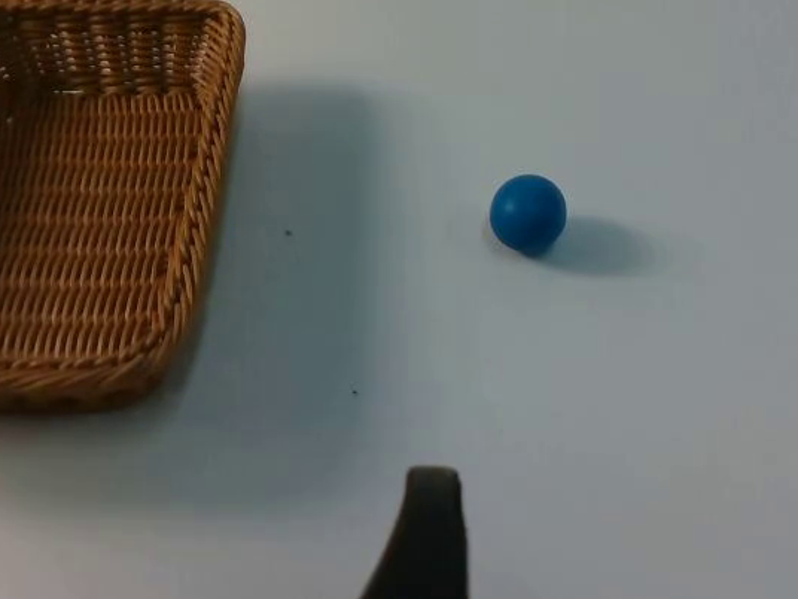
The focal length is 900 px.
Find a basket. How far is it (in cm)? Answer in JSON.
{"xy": [58, 188], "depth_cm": 55.2}
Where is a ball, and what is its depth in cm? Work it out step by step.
Pixel: (526, 213)
Edge pixels: (511, 249), (547, 177)
Size in the image = sqrt((547 - 511)^2 + (249 - 177)^2) = 80 px
True size ≈ 4.5 cm
Distance = focal length * true size / size in the image = 900 * 4.5 / 80 = 50.6 cm
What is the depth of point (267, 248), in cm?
53.1
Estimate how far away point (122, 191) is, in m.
0.55
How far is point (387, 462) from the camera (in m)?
0.44
